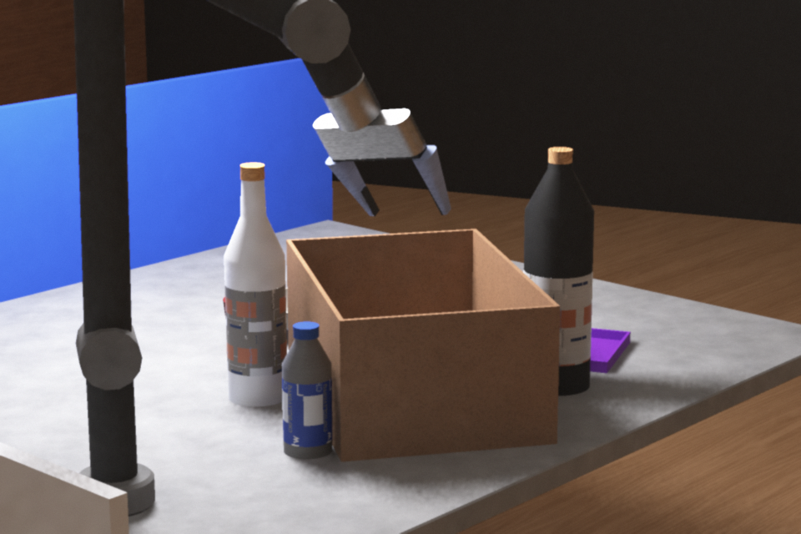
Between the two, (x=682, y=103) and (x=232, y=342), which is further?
(x=682, y=103)

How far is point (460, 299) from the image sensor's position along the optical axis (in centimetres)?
248.8

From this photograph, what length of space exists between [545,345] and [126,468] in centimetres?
50.8

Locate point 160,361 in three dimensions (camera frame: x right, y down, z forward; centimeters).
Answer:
(-32.4, 12.8, 246.5)

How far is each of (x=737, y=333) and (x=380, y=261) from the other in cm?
53.0

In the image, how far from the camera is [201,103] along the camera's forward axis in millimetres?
2971

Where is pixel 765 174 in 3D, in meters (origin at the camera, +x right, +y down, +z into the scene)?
(1.142, -0.288, 5.709)

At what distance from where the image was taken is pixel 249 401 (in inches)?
90.10

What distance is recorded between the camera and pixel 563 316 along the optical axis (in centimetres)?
229.8

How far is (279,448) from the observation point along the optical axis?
2.148 meters

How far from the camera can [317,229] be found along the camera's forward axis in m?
3.177

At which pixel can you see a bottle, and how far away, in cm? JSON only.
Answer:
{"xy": [254, 299], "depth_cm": 225.3}

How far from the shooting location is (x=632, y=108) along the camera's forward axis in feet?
19.131

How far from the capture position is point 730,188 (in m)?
5.766

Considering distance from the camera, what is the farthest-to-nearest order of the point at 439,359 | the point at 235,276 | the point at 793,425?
1. the point at 793,425
2. the point at 235,276
3. the point at 439,359

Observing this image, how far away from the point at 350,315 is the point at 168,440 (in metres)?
0.380

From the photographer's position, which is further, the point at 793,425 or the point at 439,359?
the point at 793,425

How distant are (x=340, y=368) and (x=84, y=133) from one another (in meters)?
0.418
